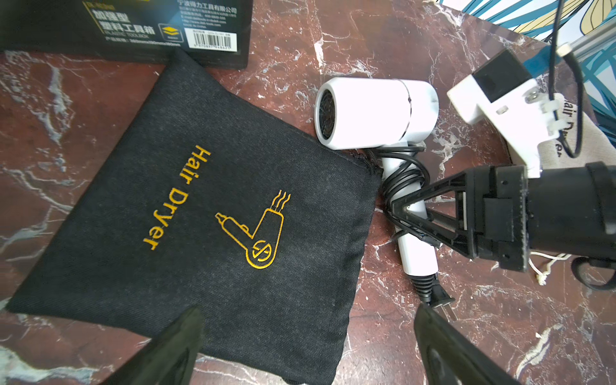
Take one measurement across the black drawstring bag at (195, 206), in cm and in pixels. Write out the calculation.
True span ≈ 23.9 cm
Opposite edges: (92, 181), (364, 248)
Span in pixels = sqrt((364 - 92)^2 + (248 - 181)^2) = 280 px
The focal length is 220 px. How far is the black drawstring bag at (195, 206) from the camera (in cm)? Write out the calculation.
Depth = focal length * true span / span in pixels = 220 * 23.9 / 280 = 18.8 cm
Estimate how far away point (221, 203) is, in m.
0.197
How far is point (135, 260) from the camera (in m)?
0.164
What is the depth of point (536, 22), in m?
0.468
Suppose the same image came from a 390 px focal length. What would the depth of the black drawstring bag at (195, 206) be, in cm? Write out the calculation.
Depth = focal length * true span / span in pixels = 390 * 23.9 / 280 = 33.3 cm
